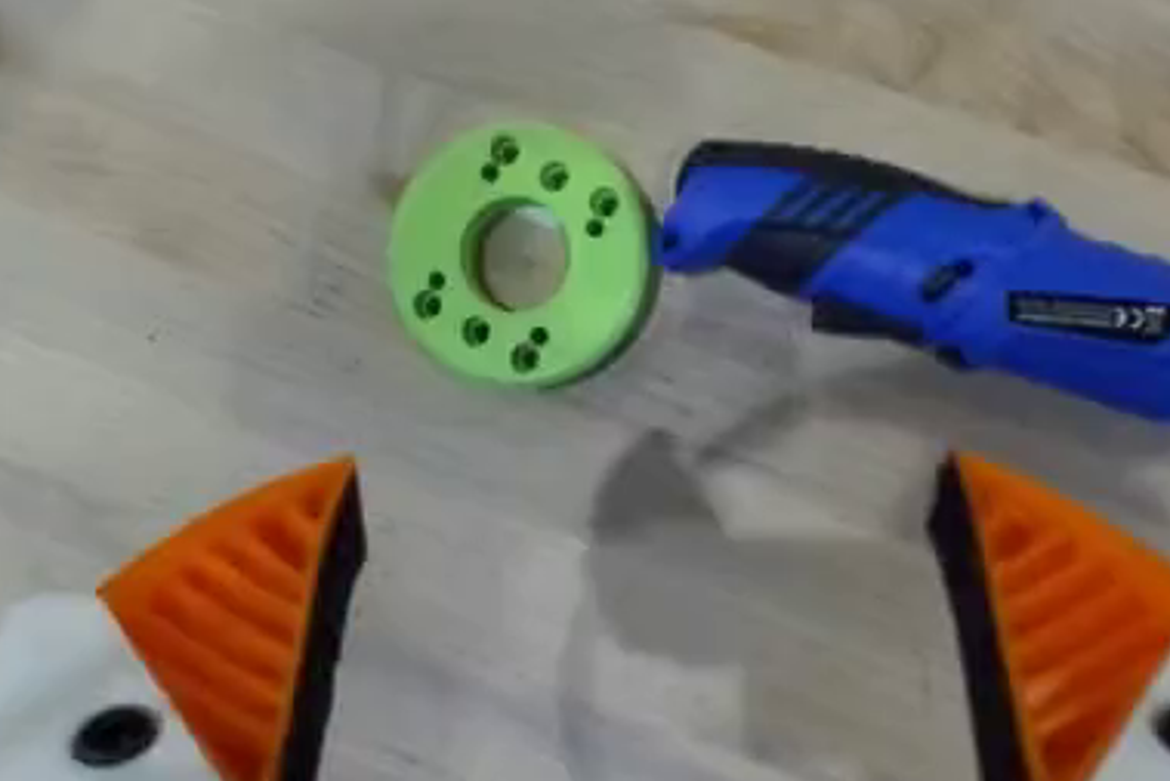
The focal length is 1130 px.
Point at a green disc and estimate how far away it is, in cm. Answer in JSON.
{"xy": [513, 168], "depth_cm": 37.3}
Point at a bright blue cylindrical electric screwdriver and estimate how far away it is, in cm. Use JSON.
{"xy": [927, 267], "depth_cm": 31.9}
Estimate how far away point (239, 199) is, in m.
0.411
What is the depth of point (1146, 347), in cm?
31.6
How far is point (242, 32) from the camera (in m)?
0.409
